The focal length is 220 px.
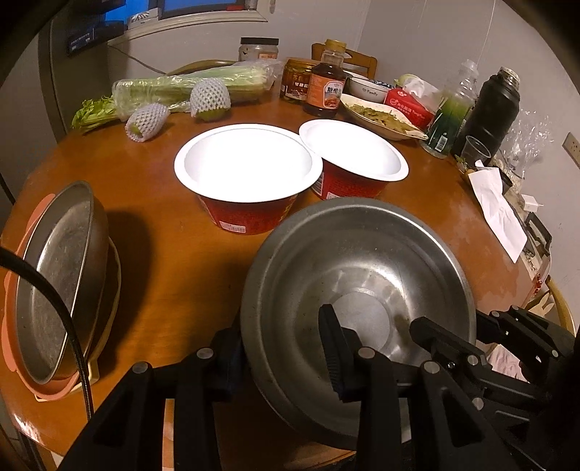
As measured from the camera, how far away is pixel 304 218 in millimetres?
121

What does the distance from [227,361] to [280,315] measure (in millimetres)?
46

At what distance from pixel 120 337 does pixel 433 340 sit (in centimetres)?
19.9

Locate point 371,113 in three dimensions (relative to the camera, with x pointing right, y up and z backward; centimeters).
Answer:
(16.3, 27.5, -35.1)

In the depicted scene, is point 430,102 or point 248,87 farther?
point 430,102

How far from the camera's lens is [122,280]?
0.14 m

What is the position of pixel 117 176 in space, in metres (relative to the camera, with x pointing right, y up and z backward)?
(-0.204, 0.091, -0.196)

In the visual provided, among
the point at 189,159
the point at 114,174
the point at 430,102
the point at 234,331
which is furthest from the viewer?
the point at 430,102

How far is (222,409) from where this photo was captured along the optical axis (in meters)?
0.10

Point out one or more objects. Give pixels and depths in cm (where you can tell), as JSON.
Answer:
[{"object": "steel bowl", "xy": [357, 267], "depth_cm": 15.1}, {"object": "stacked plates", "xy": [54, 275]}]

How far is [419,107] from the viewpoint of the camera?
34.6 cm

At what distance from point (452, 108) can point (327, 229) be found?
39.2 cm

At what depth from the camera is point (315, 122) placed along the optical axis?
0.649ft

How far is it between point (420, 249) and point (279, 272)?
10.2cm

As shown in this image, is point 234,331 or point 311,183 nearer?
point 234,331

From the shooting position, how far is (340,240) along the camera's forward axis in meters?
0.14

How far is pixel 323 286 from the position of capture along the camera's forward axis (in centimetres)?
14.4

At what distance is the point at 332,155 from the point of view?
0.22 meters
